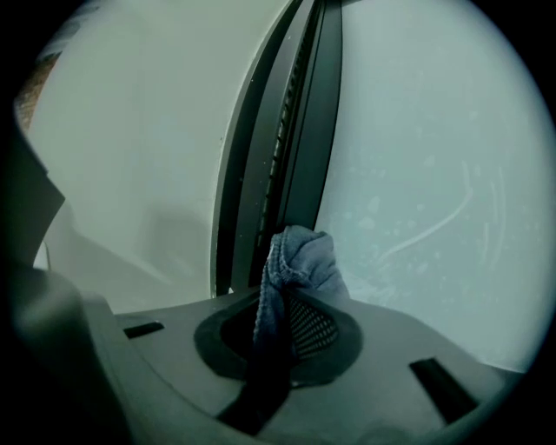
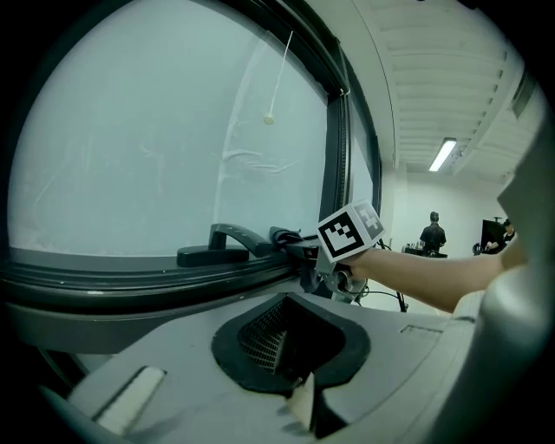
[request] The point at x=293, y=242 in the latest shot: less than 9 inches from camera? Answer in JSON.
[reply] {"value": false}
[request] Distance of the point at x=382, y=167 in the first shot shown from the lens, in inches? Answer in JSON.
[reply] {"value_in": 4.0}
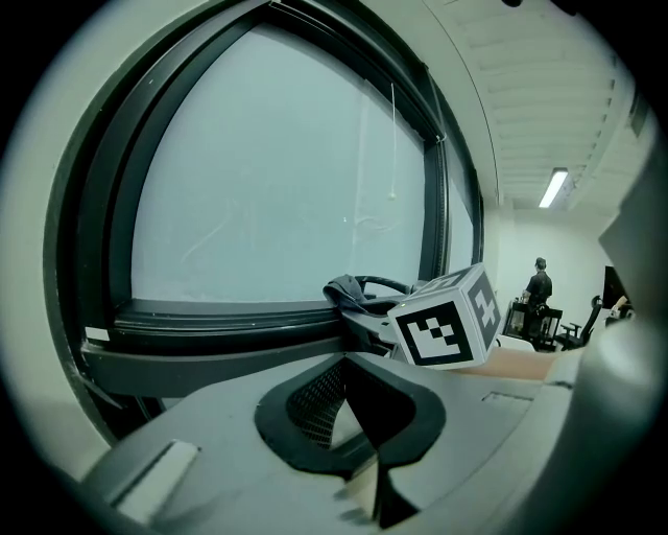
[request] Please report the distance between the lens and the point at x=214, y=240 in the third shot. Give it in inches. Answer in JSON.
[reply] {"value_in": 7.9}
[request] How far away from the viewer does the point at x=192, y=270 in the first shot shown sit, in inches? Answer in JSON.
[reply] {"value_in": 6.7}
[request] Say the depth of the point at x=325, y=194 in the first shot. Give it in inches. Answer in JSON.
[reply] {"value_in": 5.9}
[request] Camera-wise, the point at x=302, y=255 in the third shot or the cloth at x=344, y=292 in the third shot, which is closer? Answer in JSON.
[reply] {"value": "cloth at x=344, y=292 in the third shot"}
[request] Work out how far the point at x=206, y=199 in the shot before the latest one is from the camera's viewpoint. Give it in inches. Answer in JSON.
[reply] {"value_in": 8.2}
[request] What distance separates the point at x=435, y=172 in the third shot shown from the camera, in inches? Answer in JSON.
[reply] {"value_in": 21.0}
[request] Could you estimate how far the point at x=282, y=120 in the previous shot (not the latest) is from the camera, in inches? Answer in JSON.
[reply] {"value_in": 11.8}
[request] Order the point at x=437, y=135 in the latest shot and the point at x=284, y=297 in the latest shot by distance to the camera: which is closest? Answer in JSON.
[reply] {"value": "point at x=284, y=297 in the latest shot"}
